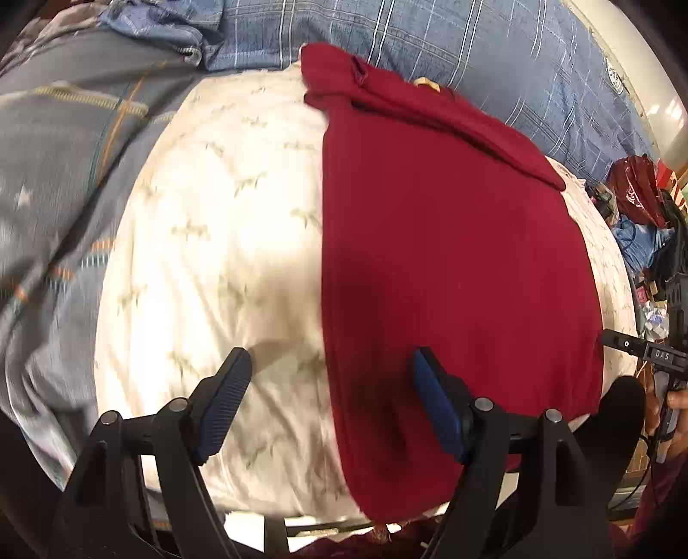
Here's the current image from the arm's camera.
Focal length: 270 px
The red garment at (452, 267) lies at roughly 15 centimeters from the camera.
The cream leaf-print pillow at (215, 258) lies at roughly 13 centimeters from the camera.
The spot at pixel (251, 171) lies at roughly 16 centimeters from the camera.
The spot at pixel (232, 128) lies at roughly 18 centimeters from the camera.
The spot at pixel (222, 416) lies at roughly 8 centimeters from the camera.
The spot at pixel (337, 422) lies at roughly 11 centimeters from the camera.
